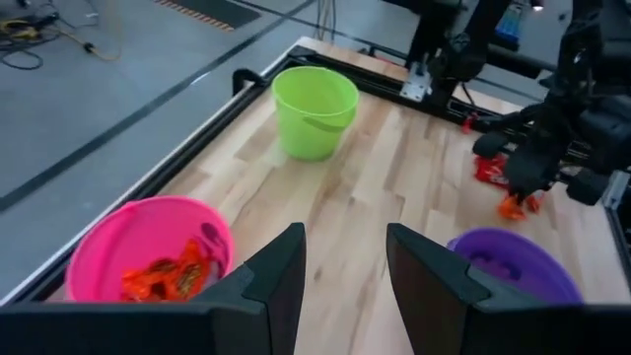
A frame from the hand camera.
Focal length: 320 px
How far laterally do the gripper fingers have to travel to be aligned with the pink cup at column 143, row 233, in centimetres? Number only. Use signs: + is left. 21.0
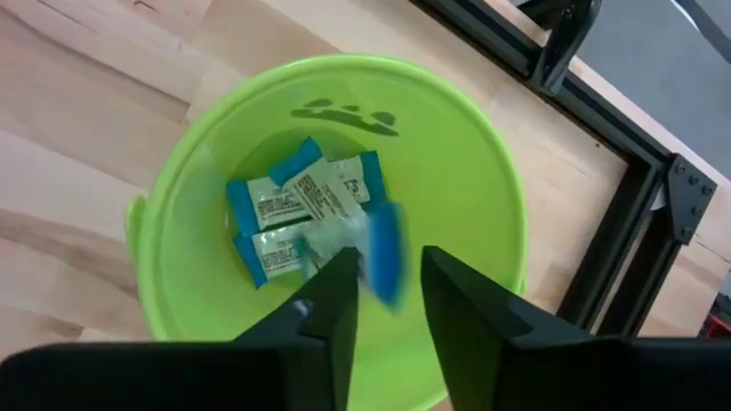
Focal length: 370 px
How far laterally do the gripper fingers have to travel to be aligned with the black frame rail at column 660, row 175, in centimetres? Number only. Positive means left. -23.5
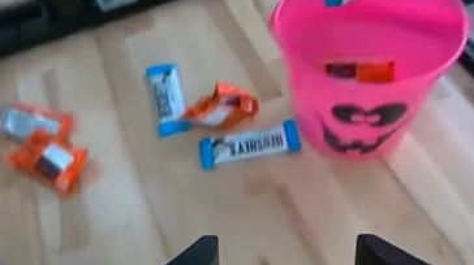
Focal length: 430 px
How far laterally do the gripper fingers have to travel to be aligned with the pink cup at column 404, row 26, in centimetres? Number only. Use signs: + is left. -12.0
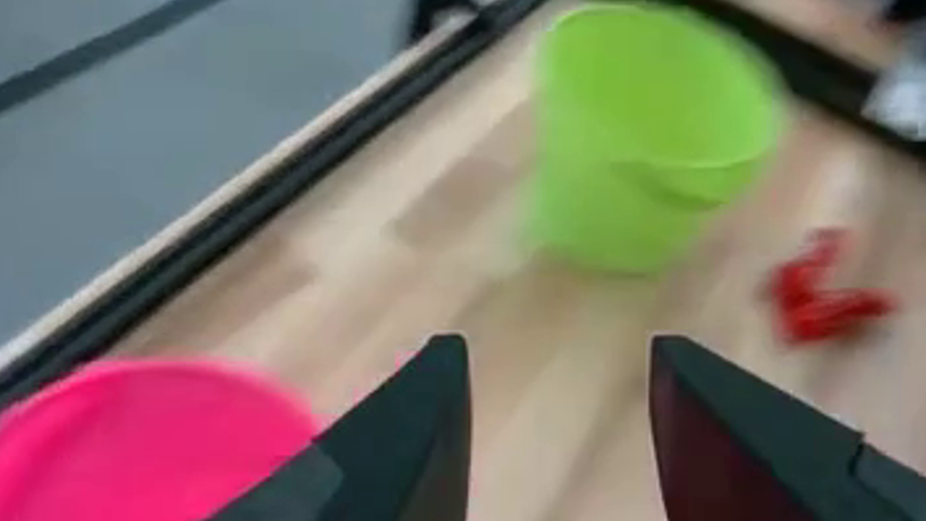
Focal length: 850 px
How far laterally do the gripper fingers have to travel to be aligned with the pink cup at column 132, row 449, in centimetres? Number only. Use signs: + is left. 14.9
